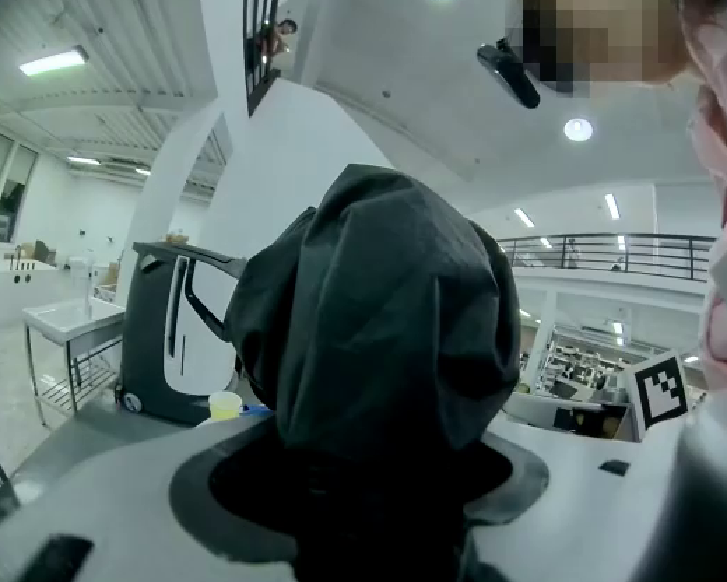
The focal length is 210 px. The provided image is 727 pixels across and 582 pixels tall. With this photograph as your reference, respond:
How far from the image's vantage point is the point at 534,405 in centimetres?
15.8

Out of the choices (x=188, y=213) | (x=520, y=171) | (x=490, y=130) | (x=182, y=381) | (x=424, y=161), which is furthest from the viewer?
(x=424, y=161)

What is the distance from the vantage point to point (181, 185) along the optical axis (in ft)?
4.193

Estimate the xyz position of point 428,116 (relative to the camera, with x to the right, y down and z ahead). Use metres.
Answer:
(1.667, -4.522, 4.537)

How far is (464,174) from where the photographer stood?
236.10 inches

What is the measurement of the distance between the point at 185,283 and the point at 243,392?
41.40 inches

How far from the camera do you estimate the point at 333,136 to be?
245.5 centimetres

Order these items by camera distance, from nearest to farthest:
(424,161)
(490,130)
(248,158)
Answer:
1. (248,158)
2. (490,130)
3. (424,161)

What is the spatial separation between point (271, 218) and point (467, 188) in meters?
6.843

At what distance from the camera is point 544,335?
3.531 metres

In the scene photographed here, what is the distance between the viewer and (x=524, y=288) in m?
4.243

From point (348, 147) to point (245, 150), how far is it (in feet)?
4.266

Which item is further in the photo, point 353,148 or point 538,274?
point 538,274

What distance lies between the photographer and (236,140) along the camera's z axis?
1.981 metres

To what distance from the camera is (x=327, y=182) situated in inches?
97.31

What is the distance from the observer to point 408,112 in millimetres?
4620

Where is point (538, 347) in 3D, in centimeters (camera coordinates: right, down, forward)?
(365.8, 111.7, 356.0)

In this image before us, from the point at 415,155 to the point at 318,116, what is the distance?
4.779m

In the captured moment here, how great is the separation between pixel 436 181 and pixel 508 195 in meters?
2.449

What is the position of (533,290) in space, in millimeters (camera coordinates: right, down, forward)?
(3862, -75, 4072)

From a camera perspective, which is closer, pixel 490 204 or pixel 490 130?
pixel 490 130

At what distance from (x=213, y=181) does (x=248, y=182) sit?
2045 millimetres

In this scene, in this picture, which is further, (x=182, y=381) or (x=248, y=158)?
(x=248, y=158)
